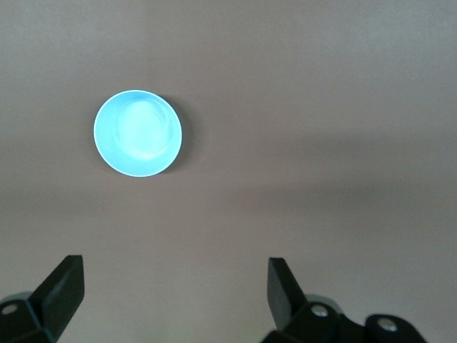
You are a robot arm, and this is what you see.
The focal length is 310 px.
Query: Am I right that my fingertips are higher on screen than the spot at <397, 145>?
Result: No.
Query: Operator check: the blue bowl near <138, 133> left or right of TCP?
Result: Confirmed: left.
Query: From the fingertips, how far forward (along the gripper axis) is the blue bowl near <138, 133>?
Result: Around 31.1 cm to go.
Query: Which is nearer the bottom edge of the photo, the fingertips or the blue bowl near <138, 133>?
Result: The fingertips are closer to the bottom edge than the blue bowl near <138, 133>.
